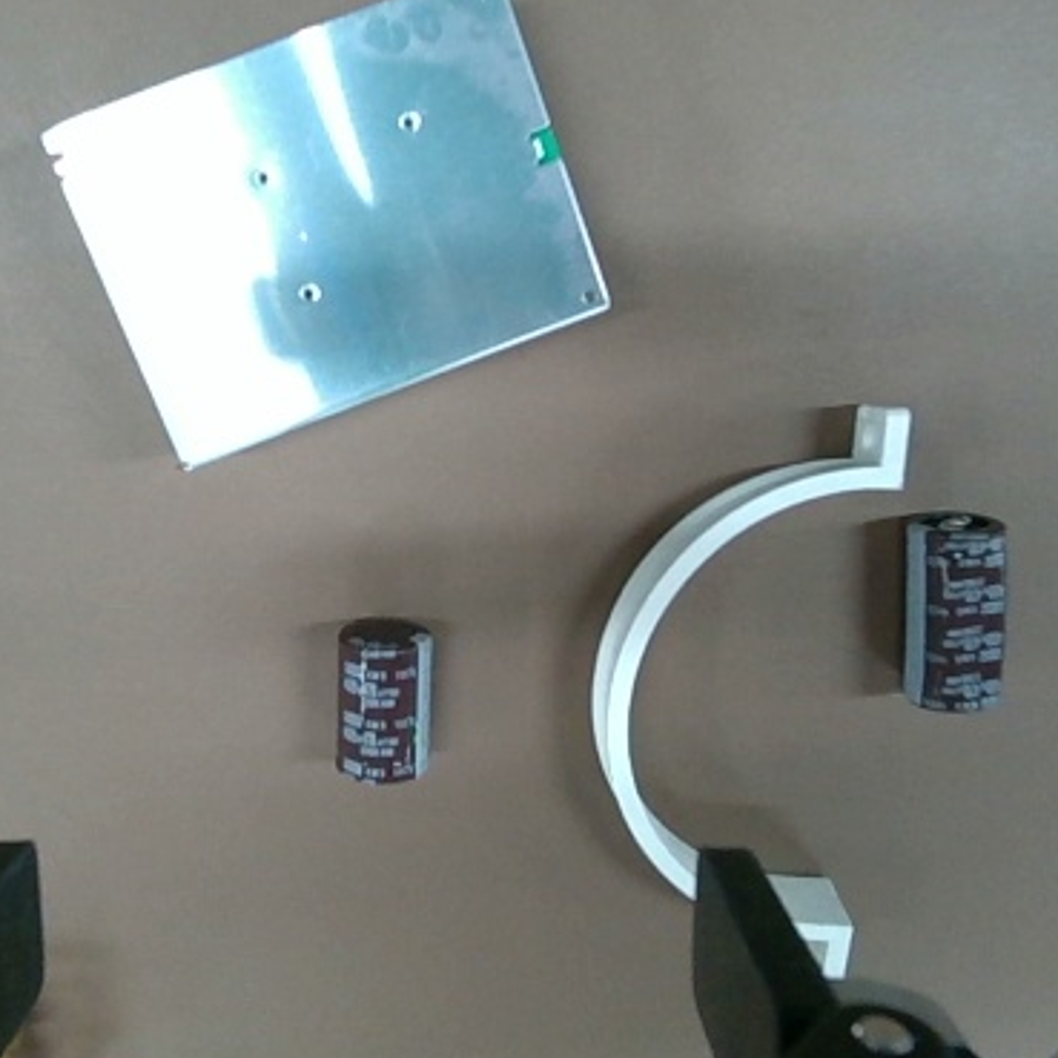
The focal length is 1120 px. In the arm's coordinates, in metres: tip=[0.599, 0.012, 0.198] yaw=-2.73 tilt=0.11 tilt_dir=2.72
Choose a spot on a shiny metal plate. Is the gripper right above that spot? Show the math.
Shiny metal plate: pixel (328, 219)
Going straight down, the gripper lands at: (357, 571)
Error right in the image ≈ -0.006 m
Error up in the image ≈ 0.109 m
Image right, in the arm's axes = (cos(yaw), sin(yaw)) = (cos(-2.73), sin(-2.73)) = (-0.916, -0.400)
Image up, in the arm's axes = (-sin(yaw), cos(yaw)) = (0.400, -0.916)
Move = error right × image right + error up × image up = -0.006 × (-0.916, -0.400) + 0.109 × (0.400, -0.916) = (0.049, -0.097) m
New position = tip + move = (0.599, 0.012) + (0.049, -0.097) = (0.648, -0.085) m
Length of the move = √(0.049² + (-0.097)²) = 0.109 m
Lined up (within 0.02 m)? 0.109 ≥ 0.02, so no
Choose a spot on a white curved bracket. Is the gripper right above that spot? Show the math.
White curved bracket: pixel (709, 526)
Going straight down, the gripper lands at: (357, 571)
Error right in the image ≈ 0.111 m
Error up in the image ≈ 0.016 m
Image right, in the arm's axes = (cos(yaw), sin(yaw)) = (cos(-2.73), sin(-2.73)) = (-0.916, -0.400)
Image up, in the arm's axes = (-sin(yaw), cos(yaw)) = (0.400, -0.916)
Move = error right × image right + error up × image up = 0.111 × (-0.916, -0.400) + 0.016 × (0.400, -0.916) = (-0.095, -0.059) m
New position = tip + move = (0.599, 0.012) + (-0.095, -0.059) = (0.504, -0.047) m
Length of the move = √((-0.095)² + (-0.059)²) = 0.112 m
Lined up (within 0.02 m)? 0.112 ≥ 0.02, so no
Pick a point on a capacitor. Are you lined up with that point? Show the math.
Capacitor: pixel (953, 549)
Going straight down, the gripper lands at: (357, 571)
Error right in the image ≈ 0.188 m
Error up in the image ≈ 0.008 m
Image right, in the arm's axes = (cos(yaw), sin(yaw)) = (cos(-2.73), sin(-2.73)) = (-0.916, -0.400)
Image up, in the arm's axes = (-sin(yaw), cos(yaw)) = (0.400, -0.916)
Move = error right × image right + error up × image up = 0.188 × (-0.916, -0.400) + 0.008 × (0.400, -0.916) = (-0.169, -0.083) m
New position = tip + move = (0.599, 0.012) + (-0.169, -0.083) = (0.430, -0.071) m
Length of the move = √((-0.169)² + (-0.083)²) = 0.188 m
Lined up (within 0.02 m)? 0.188 ≥ 0.02, so no
